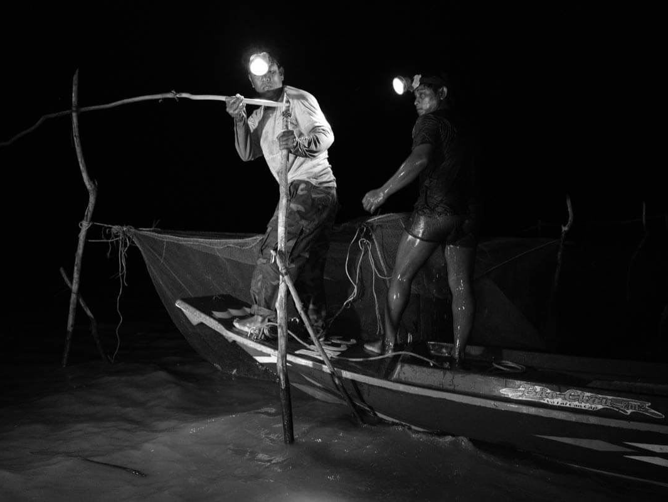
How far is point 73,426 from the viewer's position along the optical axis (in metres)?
3.96

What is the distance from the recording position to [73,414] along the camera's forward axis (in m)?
4.21

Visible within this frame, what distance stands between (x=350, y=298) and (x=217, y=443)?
1763mm

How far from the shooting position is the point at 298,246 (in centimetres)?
436

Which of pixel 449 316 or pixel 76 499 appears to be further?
pixel 449 316

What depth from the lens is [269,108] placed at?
461 cm

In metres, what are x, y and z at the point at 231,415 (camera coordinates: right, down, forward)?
(-0.83, 1.32, 4.26)

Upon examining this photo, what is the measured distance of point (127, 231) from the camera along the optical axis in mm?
5080

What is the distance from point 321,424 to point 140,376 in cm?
206

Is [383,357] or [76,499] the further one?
[383,357]

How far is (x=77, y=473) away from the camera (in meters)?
3.24

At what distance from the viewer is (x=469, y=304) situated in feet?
13.3

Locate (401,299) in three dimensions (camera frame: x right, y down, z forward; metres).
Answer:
(0.51, 0.37, 4.06)

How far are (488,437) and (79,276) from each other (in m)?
4.14

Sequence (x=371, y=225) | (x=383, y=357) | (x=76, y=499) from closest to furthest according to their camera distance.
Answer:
(x=76, y=499) → (x=383, y=357) → (x=371, y=225)

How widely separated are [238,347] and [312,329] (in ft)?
5.38

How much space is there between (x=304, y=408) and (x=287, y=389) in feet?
2.84

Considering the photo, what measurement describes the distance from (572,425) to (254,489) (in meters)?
1.91

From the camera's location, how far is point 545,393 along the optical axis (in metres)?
3.27

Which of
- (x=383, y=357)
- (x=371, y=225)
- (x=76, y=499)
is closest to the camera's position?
(x=76, y=499)

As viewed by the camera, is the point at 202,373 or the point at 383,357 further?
the point at 202,373

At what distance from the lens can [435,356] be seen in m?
4.19

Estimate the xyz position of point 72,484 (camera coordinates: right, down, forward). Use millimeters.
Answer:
(-1549, 1382, 3118)
